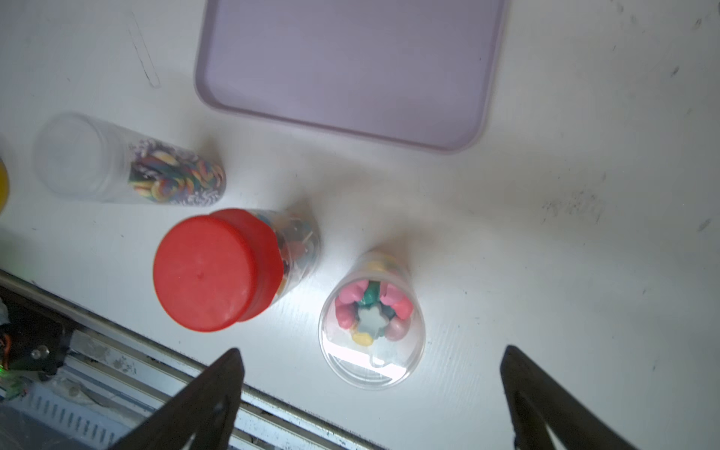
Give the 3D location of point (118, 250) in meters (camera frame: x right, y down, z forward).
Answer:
(-0.292, 0.033, 0.296)

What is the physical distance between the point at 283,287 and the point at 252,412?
7.48 inches

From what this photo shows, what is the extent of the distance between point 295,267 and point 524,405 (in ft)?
0.524

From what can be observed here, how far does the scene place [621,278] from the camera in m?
0.248

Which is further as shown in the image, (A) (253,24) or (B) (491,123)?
(A) (253,24)

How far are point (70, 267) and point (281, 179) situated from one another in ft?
0.917

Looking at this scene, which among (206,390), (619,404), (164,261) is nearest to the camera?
(206,390)

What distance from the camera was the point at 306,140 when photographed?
276 millimetres

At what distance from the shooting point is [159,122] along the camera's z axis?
0.293 m

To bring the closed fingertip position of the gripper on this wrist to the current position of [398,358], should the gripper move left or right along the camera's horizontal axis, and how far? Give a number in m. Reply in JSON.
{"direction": "right", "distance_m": 0.021}

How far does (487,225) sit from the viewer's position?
26.0 centimetres

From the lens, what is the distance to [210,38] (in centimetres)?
28.6

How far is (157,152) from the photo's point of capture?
0.209m

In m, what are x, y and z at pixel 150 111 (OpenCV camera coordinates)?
(-0.252, -0.118, 0.294)

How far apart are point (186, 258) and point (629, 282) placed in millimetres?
381

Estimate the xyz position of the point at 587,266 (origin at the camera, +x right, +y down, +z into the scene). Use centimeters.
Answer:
(22.1, 4.3, 25.1)

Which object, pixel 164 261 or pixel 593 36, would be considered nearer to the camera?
pixel 164 261

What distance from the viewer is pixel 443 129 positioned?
26.1 centimetres

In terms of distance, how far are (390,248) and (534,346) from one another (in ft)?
0.559

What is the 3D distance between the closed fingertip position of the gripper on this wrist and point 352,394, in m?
0.215

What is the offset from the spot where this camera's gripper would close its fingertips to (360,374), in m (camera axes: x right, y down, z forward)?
(-0.004, 0.044, 0.072)

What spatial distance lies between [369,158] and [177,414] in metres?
0.238

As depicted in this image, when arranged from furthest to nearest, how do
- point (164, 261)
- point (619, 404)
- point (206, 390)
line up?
point (619, 404) → point (164, 261) → point (206, 390)

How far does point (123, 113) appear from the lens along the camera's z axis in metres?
0.297

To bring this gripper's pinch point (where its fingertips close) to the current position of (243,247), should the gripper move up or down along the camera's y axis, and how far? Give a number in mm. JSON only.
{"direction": "up", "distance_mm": 35}

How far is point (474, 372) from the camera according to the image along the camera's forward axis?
10.21 inches
